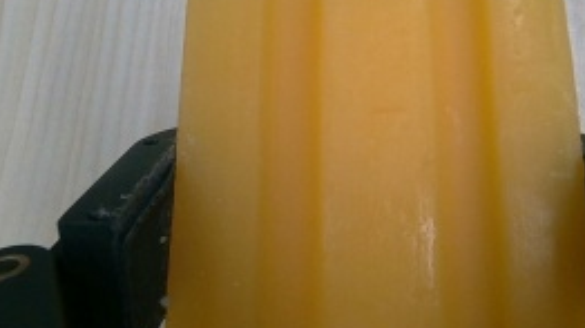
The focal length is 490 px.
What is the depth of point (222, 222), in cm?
7.7
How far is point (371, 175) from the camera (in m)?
0.076
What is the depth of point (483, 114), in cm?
7.9
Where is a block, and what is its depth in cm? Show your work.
Pixel: (378, 170)
Endpoints: (177, 162), (583, 162)
Size in the image = 583 - 177 = 406 px
True size ≈ 6.6 cm
Distance = focal length × true size / size in the image = 490 × 6.6 / 406 = 8.0 cm
